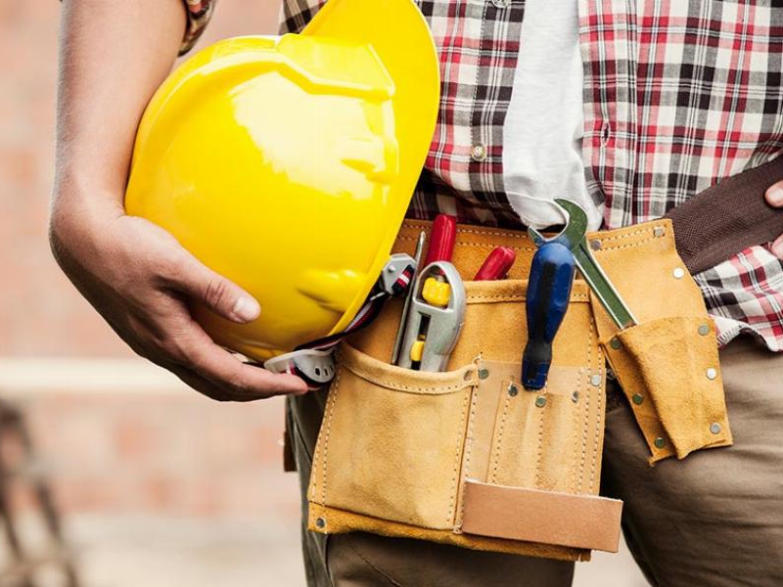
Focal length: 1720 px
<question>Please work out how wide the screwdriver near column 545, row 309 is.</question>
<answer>around 0.028 m</answer>
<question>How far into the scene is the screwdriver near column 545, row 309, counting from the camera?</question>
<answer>around 1.182 m</answer>
